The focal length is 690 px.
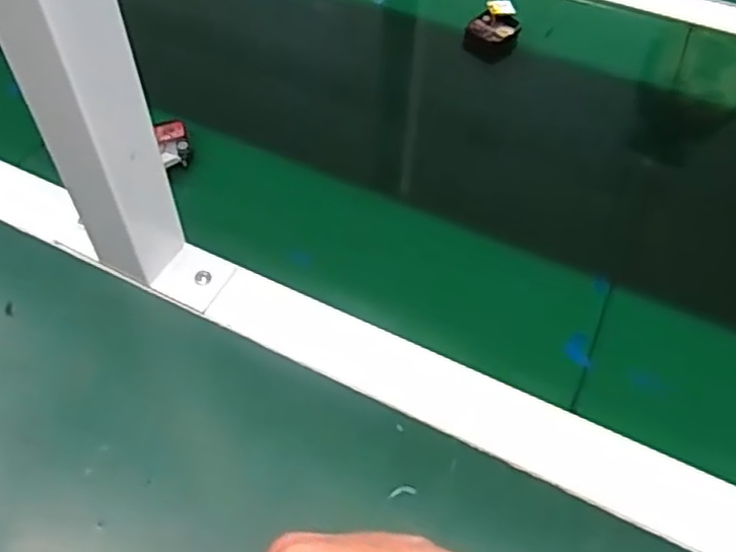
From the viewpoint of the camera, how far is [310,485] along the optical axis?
0.625 m

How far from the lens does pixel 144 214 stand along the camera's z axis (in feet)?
1.268

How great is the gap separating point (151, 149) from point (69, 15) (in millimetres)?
101

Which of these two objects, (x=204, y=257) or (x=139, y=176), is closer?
(x=139, y=176)

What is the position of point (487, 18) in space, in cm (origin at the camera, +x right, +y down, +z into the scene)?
(10.3, -22.3, 57.9)

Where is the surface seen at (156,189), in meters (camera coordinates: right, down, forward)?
(-0.121, -0.050, 0.387)

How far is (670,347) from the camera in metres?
0.423

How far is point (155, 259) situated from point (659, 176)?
3.288ft

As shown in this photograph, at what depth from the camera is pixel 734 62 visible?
1050mm

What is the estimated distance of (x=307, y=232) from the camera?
49.1 centimetres

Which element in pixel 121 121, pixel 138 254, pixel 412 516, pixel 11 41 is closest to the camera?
pixel 11 41

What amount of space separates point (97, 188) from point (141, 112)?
45 millimetres

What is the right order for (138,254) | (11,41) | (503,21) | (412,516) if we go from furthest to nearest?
(412,516)
(503,21)
(138,254)
(11,41)

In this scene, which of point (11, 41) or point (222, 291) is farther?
point (222, 291)

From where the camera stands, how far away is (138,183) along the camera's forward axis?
368 mm

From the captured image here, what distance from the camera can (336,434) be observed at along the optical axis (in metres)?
0.629

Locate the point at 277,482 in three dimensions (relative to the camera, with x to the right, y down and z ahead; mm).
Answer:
(-79, 174, 615)

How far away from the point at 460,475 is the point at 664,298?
32.03 inches

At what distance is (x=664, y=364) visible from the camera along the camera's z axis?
416 millimetres

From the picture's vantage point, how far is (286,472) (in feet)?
2.026

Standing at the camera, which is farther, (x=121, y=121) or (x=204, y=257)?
(x=204, y=257)

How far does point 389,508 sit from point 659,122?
0.819 m

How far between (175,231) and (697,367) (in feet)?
1.053
